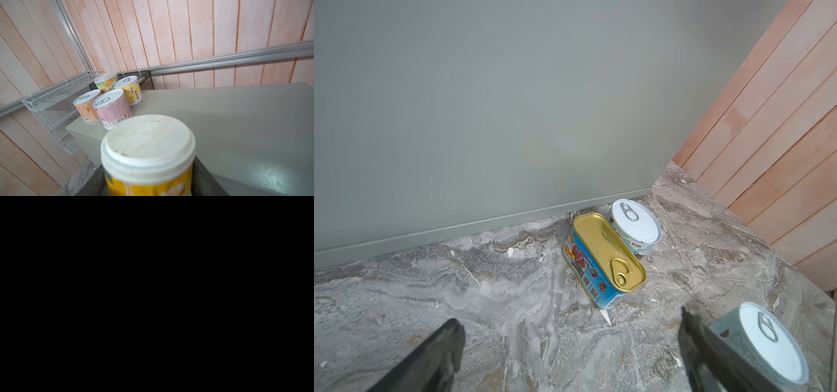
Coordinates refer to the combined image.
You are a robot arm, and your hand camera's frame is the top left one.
[request] Say the depth of the grey counter @ (237, 118).
[reply] About 181 millimeters
[request] How far apart are the grey counter @ (237, 118) and the surface at (59, 38) in real space, point to point?
[reply] About 823 millimeters
[request] Compute the depth of the surface at (186, 16) in camera coordinates.
[reply] About 387 millimeters
